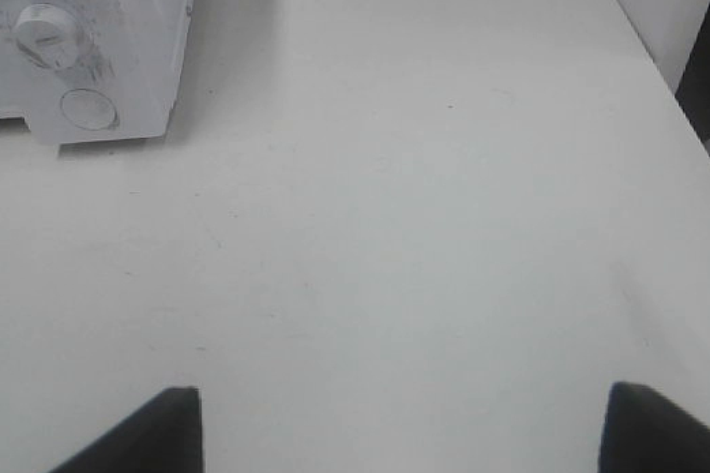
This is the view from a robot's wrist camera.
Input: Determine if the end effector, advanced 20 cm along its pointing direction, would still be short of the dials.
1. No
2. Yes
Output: 2.
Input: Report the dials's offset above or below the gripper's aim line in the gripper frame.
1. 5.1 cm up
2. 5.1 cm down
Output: 1.
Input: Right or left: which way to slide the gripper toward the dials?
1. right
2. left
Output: 2.
